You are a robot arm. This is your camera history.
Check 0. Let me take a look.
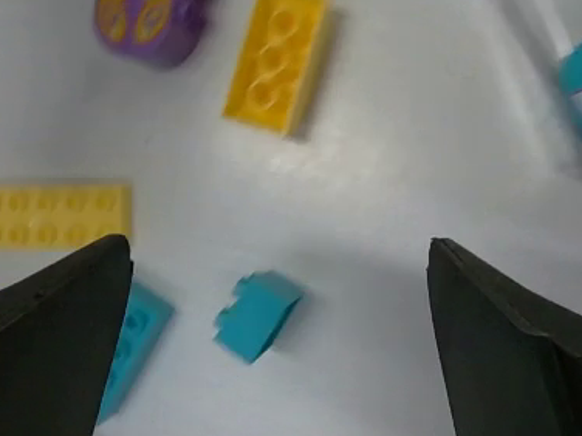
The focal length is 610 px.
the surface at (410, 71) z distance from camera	26.5 cm.
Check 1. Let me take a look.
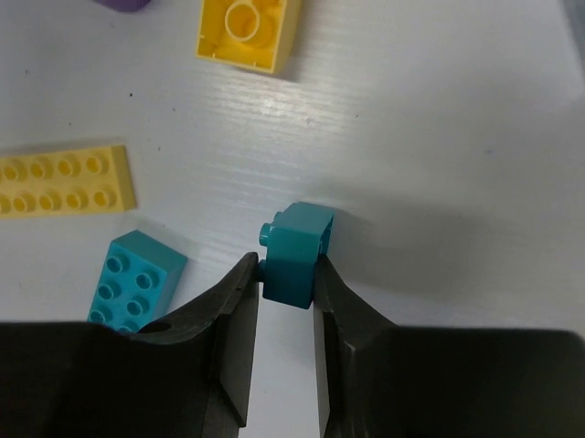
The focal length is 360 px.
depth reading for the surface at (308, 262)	13.2 cm.
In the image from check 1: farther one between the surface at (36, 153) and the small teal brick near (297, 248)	The surface at (36, 153).
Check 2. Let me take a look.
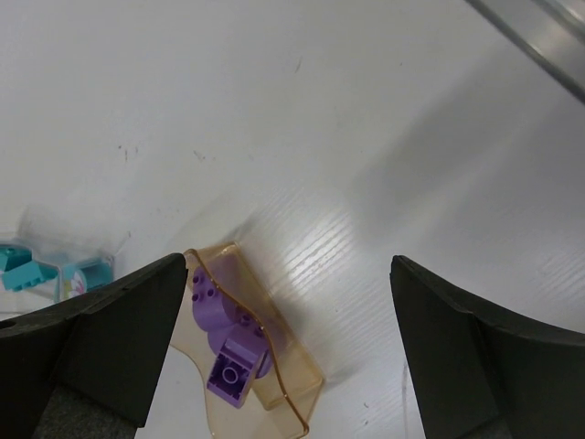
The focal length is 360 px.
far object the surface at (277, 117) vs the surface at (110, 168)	The surface at (110, 168).
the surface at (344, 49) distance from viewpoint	28.1 cm.
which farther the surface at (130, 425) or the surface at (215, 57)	The surface at (215, 57).
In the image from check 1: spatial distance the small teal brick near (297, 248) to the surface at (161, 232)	8.3 cm.
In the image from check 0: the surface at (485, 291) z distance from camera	10.7 cm.
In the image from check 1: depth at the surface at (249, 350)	11.8 cm.
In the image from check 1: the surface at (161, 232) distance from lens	17.9 cm.
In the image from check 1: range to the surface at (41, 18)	16.3 cm.
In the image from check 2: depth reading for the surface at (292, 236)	31.1 cm.
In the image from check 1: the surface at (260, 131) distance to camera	15.7 cm.
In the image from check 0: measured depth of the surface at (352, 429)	27.8 cm.
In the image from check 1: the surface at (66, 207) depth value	17.5 cm.
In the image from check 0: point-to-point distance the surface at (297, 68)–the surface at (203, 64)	5.4 cm.
